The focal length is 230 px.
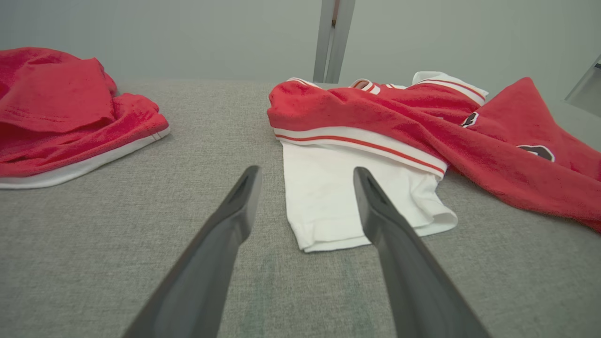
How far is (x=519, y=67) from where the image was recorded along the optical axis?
712 mm

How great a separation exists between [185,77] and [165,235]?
0.596 metres

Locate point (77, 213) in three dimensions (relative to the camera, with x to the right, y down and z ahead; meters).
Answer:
(-0.156, 0.036, 0.155)

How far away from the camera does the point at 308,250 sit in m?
0.148

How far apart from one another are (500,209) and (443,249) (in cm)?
7.8

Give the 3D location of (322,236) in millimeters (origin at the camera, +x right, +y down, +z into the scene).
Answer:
(15, 50, 154)

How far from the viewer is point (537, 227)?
17.9 cm

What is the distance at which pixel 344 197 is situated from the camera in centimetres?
18.1

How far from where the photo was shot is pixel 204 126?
9.39 inches

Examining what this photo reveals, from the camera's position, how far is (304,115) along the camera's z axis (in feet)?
0.653

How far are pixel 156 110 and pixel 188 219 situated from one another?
0.445 feet

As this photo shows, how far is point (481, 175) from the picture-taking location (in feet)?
0.640

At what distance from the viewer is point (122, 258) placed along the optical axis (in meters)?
0.136

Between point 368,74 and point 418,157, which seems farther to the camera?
point 368,74

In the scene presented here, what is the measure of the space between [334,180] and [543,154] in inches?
8.18

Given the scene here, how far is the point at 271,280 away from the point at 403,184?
12.7 centimetres

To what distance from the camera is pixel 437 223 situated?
0.169m

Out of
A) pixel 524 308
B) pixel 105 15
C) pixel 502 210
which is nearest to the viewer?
pixel 524 308

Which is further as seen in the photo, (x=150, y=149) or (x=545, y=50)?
(x=545, y=50)

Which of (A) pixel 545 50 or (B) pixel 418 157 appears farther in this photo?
(A) pixel 545 50

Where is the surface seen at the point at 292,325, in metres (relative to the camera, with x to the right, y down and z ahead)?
(-0.004, 0.088, 0.122)

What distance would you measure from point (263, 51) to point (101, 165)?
0.526 m

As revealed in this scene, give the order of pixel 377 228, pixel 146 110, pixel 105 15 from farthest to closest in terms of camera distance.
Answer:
pixel 105 15, pixel 146 110, pixel 377 228
